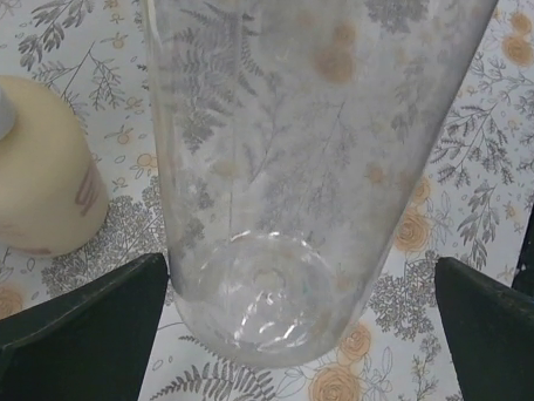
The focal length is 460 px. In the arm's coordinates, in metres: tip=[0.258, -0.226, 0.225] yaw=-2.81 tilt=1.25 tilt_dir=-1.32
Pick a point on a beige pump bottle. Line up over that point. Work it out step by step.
Beige pump bottle: at (16, 168)
Spot straight below the gripper: (233, 332)
Offset right in the image ≈ -0.119 m
Offset up in the image ≈ 0.059 m
Image right, in the arm's axes = (cos(yaw), sin(yaw)) = (cos(-2.81), sin(-2.81)) = (-0.946, -0.326)
Image up, in the arm's axes = (-sin(yaw), cos(yaw)) = (0.326, -0.946)
Move = offset right × image right + offset up × image up = -0.119 × (-0.946, -0.326) + 0.059 × (0.326, -0.946) = (0.132, -0.017) m
New position = tip + move = (0.258, -0.226) + (0.132, -0.017) = (0.390, -0.243) m
Distance to move = √(0.132² + (-0.017)²) = 0.133 m
Lined up before moving (within 0.02 m)? 0.133 ≥ 0.02, so no
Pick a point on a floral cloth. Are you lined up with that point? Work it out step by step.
Floral cloth: at (43, 0)
Spot straight below the gripper: (233, 332)
Offset right in the image ≈ -0.175 m
Offset up in the image ≈ 0.261 m
Image right, in the arm's axes = (cos(yaw), sin(yaw)) = (cos(-2.81), sin(-2.81)) = (-0.946, -0.326)
Image up, in the arm's axes = (-sin(yaw), cos(yaw)) = (0.326, -0.946)
Move = offset right × image right + offset up × image up = -0.175 × (-0.946, -0.326) + 0.261 × (0.326, -0.946) = (0.251, -0.190) m
New position = tip + move = (0.258, -0.226) + (0.251, -0.190) = (0.509, -0.416) m
Distance to move = √(0.251² + (-0.190)²) = 0.315 m
Lined up (within 0.02 m)? 0.315 ≥ 0.02, so no
